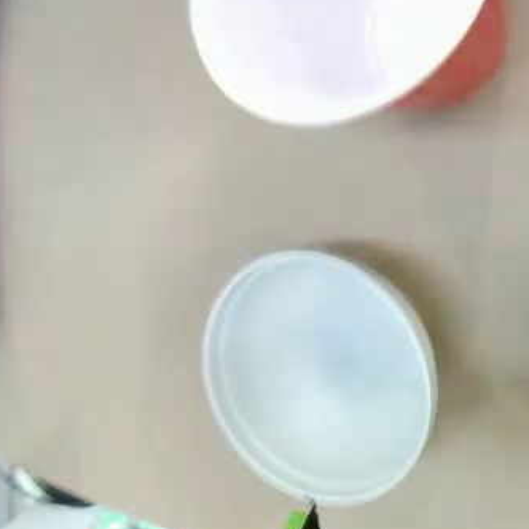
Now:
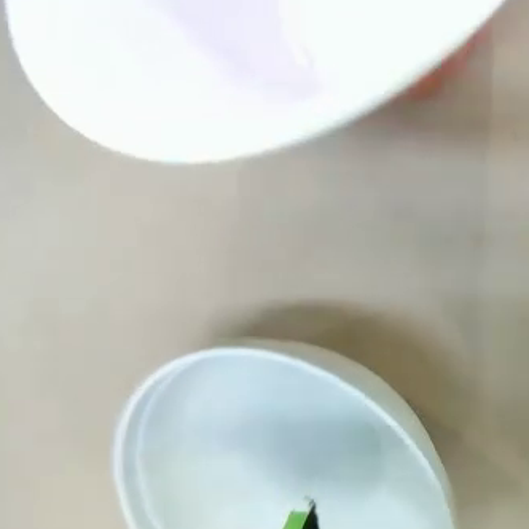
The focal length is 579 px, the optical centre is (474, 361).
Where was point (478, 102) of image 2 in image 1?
[492, 113]
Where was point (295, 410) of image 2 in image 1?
[342, 320]
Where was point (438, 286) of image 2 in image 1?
[452, 239]
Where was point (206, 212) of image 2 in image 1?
[298, 171]
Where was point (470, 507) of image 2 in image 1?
[459, 412]
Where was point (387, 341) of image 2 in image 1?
[413, 276]
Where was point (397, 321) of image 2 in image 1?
[421, 261]
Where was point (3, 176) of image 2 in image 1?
[146, 126]
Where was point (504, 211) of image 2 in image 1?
[502, 190]
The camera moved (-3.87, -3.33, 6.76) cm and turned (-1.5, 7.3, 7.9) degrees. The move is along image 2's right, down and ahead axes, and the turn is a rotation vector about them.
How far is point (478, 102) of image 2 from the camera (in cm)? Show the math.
Match in image 1: (492, 113)
Lens distortion: too large to triangulate
Depth by eye ≈ 16.3 cm
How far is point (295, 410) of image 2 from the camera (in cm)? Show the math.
Match in image 1: (342, 320)
Lens distortion: too large to triangulate
Depth by eye ≈ 20.1 cm
